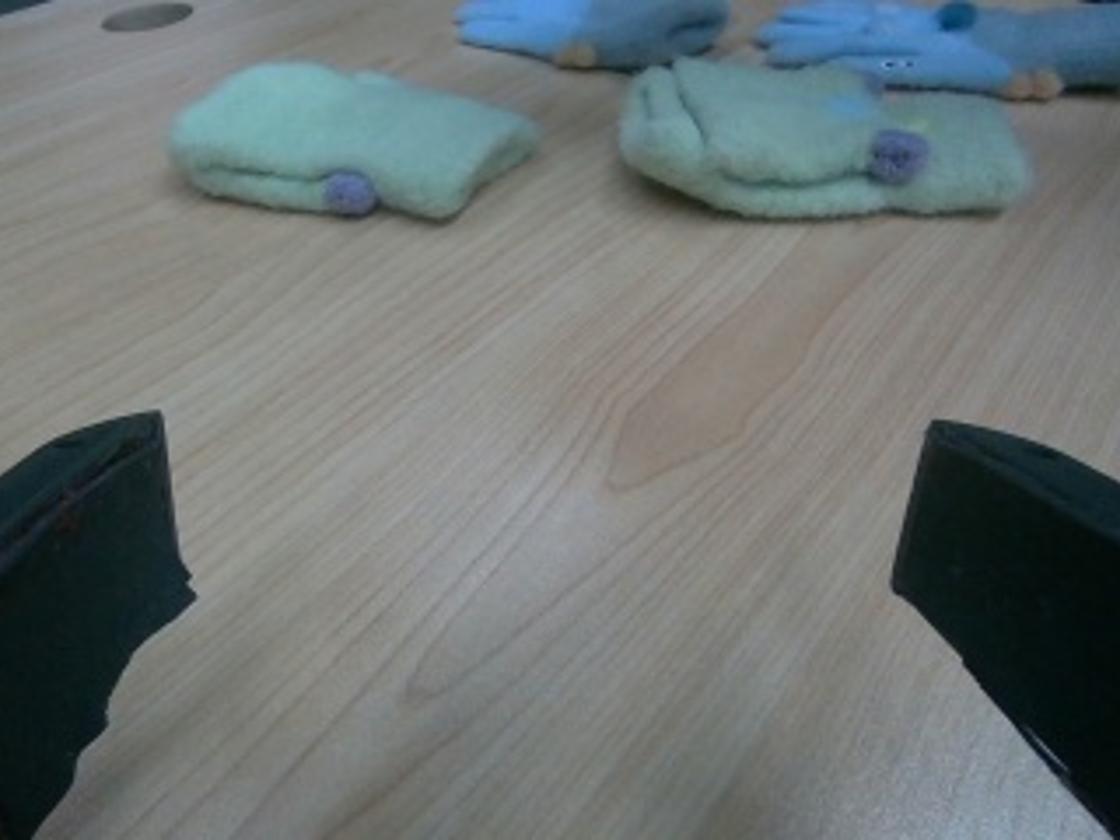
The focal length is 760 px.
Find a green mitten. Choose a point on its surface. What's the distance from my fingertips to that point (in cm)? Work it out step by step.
Where the fingertips would meet: at (530, 471), depth ≈ 11.4 cm
Green mitten: at (313, 138), depth ≈ 24.8 cm
Ahead = object depth - fingertip depth = 24.8 - 11.4 = 13.4 cm
Right of the fingertips ≈ -6.0 cm
Down from the fingertips ≈ -10.0 cm
Distance = sqrt(ahead^2 + right^2 + down^2) = sqrt(13.4^2 + (-6.0)^2 + (-10.0)^2) = 17.8 cm
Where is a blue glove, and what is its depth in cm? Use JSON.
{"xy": [596, 40], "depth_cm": 31.2}
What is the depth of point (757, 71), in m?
0.24
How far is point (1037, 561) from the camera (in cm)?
7.2
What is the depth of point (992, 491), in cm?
7.6
